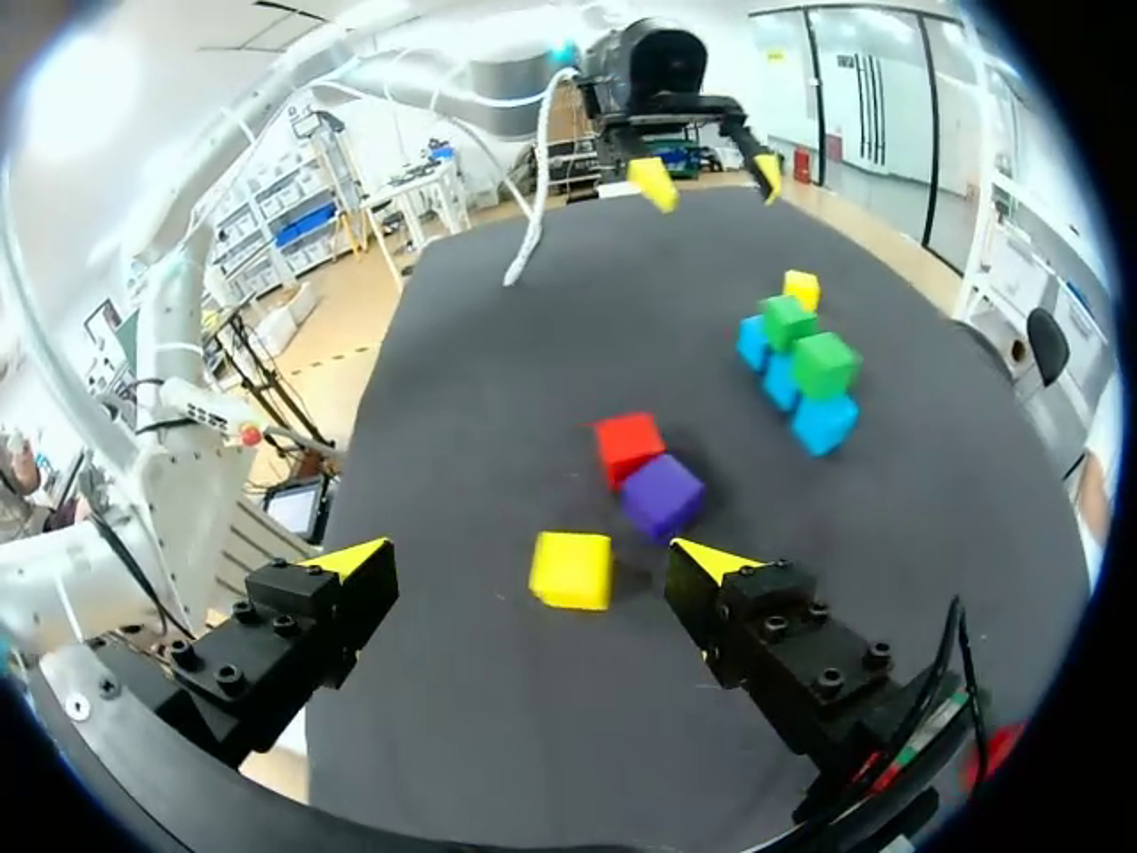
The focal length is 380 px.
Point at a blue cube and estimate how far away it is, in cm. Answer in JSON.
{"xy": [823, 425], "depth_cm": 18.1}
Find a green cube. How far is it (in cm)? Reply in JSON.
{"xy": [826, 365], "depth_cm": 16.6}
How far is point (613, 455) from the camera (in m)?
0.195
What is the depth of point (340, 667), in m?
0.060
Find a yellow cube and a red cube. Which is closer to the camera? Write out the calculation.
Yellow cube: at (571, 576), depth ≈ 15.3 cm
Red cube: at (629, 439), depth ≈ 19.9 cm
Comparison: 15.3 < 19.9
Closer: yellow cube
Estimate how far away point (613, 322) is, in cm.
32.9
